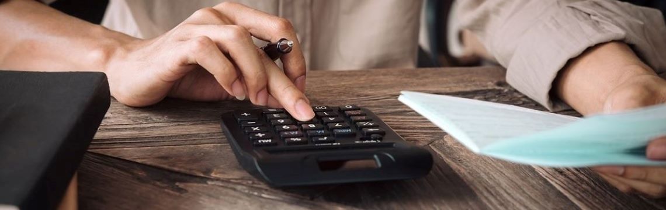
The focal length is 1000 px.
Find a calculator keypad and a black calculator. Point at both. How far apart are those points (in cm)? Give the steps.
Calculator keypad: pixel (309, 129), depth ≈ 69.1 cm
Black calculator: pixel (322, 147), depth ≈ 65.2 cm
Offset across the image ≈ 1.4 cm
Depth offset = 69.1 - 65.2 = 3.9 cm
Distance = √(offset across the image² + depth offset²) = √(1.4² + 3.9²) = 4.1 cm
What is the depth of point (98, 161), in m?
0.673
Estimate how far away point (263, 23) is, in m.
0.799
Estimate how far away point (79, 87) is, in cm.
66.1
